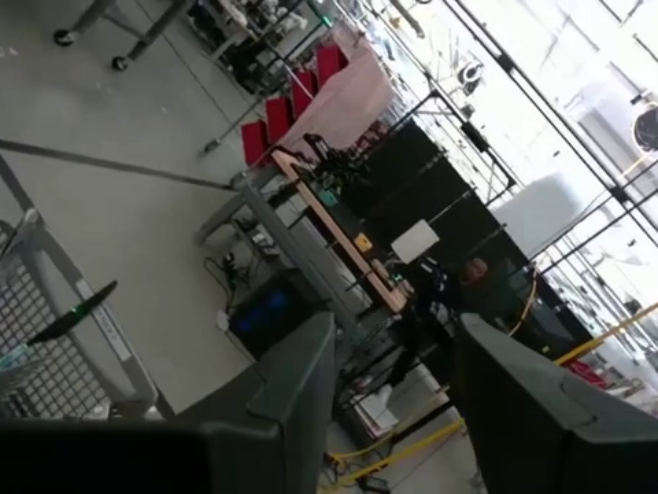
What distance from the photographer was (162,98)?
4220 mm

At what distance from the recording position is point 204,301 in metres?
2.632

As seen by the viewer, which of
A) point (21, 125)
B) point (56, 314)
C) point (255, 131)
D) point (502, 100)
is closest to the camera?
point (56, 314)

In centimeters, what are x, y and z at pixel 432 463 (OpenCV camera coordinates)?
(82.8, 172.2, 346.7)

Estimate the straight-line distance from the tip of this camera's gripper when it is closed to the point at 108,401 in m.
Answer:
0.478

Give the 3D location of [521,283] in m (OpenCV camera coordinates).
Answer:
(1.131, 0.213, 2.538)

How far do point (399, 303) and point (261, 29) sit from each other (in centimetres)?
322.2

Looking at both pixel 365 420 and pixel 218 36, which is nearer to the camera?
pixel 365 420

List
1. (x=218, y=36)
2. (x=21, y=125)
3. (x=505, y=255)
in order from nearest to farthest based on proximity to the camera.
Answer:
(x=21, y=125) < (x=505, y=255) < (x=218, y=36)

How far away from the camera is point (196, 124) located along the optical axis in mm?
4557

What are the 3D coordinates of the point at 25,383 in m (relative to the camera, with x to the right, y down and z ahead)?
(-0.324, 0.146, 0.485)

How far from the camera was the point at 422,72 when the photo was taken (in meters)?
3.376

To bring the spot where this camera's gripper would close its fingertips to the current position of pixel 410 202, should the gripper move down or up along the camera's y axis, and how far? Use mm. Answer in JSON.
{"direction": "up", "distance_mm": 327}

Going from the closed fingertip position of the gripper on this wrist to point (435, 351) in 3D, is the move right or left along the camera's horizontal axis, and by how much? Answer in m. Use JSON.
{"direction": "right", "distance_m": 0.655}

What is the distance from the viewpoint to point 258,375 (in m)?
0.070

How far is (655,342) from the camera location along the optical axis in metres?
3.296

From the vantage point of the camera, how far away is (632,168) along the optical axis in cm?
315.9

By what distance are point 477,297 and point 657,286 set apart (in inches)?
61.13

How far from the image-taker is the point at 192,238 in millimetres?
3011

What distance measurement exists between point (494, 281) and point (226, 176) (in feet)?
8.813

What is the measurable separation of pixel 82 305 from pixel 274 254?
2.567 m

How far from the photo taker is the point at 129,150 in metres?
3.112

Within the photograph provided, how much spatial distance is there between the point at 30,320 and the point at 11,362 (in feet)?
0.177

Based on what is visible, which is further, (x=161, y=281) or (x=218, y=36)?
(x=218, y=36)

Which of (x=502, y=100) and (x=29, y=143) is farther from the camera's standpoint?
(x=502, y=100)

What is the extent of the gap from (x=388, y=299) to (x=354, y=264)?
29.7 cm

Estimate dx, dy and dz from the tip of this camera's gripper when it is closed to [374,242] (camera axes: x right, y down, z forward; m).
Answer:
(0.281, -0.050, 2.715)
